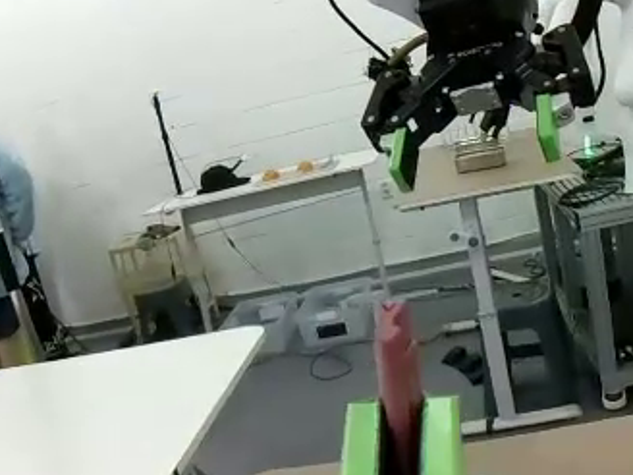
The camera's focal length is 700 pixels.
Query: which one is more distant the spot at (313, 236) or the spot at (475, 95)
Result: The spot at (313, 236).
Query: Can you tell me whether the spot at (458, 197) or the spot at (24, 124) is closer to the camera?
Result: The spot at (458, 197).
Query: Is the distance from the camera to the spot at (591, 406) greater than the distance to the spot at (143, 232)?
Result: No.
